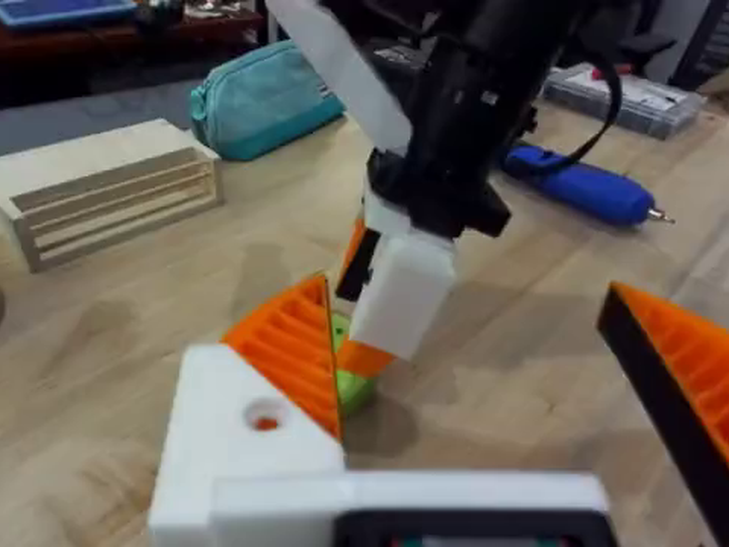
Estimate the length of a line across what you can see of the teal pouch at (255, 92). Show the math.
True span: about 10.3 cm
Edge pixels: (240, 58), (280, 145)
Span in pixels = sqrt((280 - 240)^2 + (145 - 58)^2) = 96 px
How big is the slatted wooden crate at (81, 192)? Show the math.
True span: about 18.3 cm
Edge pixels: (3, 218), (203, 146)
Span in pixels = sqrt((203 - 3)^2 + (218 - 146)^2) = 213 px
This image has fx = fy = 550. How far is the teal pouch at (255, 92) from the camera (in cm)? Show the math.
Distance from the camera = focal length * true span / span in pixels = 550 * 10.3 / 96 = 59.0 cm
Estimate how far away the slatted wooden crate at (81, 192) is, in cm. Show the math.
Distance from the camera = focal length * true span / span in pixels = 550 * 18.3 / 213 = 47.3 cm
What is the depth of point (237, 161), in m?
0.623
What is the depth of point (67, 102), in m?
1.364
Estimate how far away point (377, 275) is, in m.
0.281
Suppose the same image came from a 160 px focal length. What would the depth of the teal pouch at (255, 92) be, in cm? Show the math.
Distance from the camera = focal length * true span / span in pixels = 160 * 10.3 / 96 = 17.2 cm
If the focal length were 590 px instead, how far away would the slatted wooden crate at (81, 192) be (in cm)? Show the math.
Distance from the camera = focal length * true span / span in pixels = 590 * 18.3 / 213 = 50.7 cm
